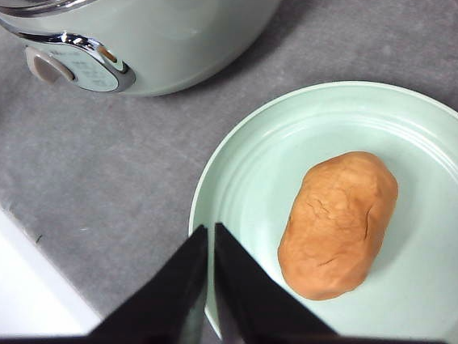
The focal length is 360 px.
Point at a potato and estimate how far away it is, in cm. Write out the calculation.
Position in the image: (343, 205)
Edge pixels: (312, 299), (361, 152)
Span in pixels = sqrt((361 - 312)^2 + (299 - 152)^2) = 155 px
Actual span: about 8.7 cm
Distance from the camera = focal length * actual span / span in pixels = 360 * 8.7 / 155 = 20.2 cm
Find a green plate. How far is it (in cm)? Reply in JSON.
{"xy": [408, 297], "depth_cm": 21.9}
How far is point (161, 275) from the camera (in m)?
0.09
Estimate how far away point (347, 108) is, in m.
0.26
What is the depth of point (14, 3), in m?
0.25
